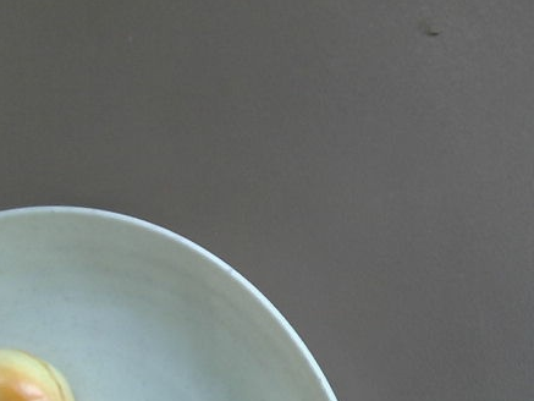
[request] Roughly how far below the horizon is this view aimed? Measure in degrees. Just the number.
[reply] 72
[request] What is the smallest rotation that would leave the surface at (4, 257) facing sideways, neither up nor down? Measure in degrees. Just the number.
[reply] 61
